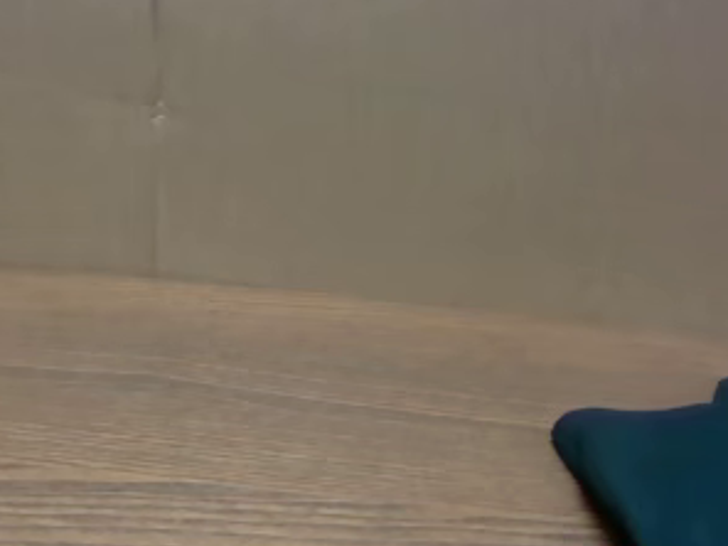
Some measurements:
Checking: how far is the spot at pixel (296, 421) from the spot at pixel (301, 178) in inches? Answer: 8.3
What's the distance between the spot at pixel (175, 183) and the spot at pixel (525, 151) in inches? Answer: 10.2
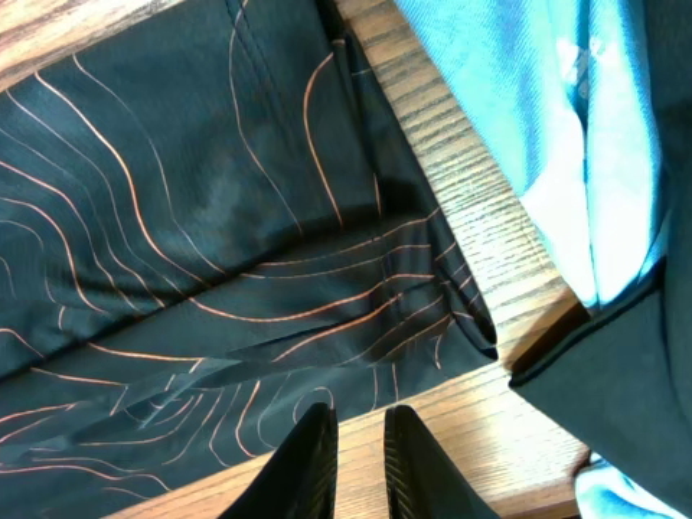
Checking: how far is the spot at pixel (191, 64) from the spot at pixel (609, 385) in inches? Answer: 7.7
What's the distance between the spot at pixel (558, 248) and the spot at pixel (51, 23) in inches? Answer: 6.5
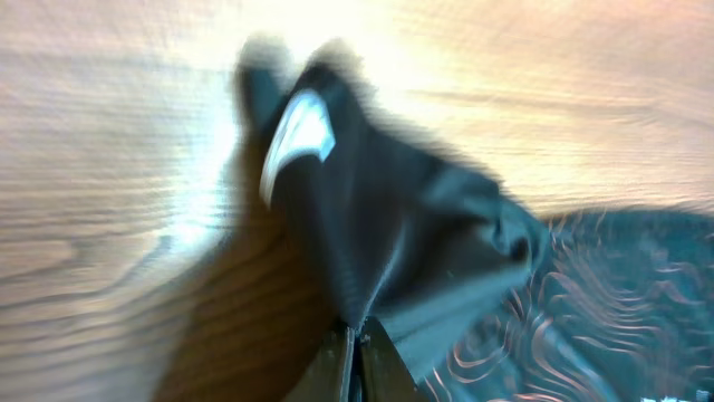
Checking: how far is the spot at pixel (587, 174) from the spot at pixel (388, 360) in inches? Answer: 13.0
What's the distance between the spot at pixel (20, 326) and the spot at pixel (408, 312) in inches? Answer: 7.6
